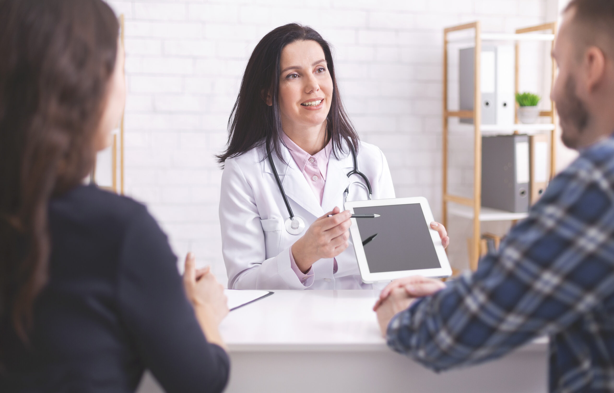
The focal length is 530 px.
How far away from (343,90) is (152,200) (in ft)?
3.93

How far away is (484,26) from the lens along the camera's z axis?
10.0 ft

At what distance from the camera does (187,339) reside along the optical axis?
0.72 m

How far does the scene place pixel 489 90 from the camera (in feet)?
9.00

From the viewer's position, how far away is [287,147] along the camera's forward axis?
182 cm

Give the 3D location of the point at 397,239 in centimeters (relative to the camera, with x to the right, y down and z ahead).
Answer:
(23, 11, 134)

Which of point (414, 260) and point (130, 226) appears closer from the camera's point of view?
point (130, 226)

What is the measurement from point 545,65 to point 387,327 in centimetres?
269

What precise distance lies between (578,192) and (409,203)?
2.50ft

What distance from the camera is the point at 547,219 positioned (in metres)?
0.69

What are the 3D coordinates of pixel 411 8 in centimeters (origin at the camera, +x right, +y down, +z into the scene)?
(58, -105, 295)

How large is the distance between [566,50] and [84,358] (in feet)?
2.78

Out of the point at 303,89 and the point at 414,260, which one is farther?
the point at 303,89

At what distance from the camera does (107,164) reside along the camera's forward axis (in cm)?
266

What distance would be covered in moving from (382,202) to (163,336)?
2.74 ft

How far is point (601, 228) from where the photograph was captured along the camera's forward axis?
0.66 m

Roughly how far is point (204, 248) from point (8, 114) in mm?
2305

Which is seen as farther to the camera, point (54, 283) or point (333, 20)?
point (333, 20)

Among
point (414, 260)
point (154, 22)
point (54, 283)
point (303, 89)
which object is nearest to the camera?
point (54, 283)

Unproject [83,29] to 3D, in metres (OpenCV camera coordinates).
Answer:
(-0.27, -0.20, 0.64)

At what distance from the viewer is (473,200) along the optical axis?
2.77 meters

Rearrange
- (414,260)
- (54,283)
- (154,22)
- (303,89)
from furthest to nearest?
(154,22), (303,89), (414,260), (54,283)

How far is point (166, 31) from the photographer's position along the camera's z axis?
275 centimetres
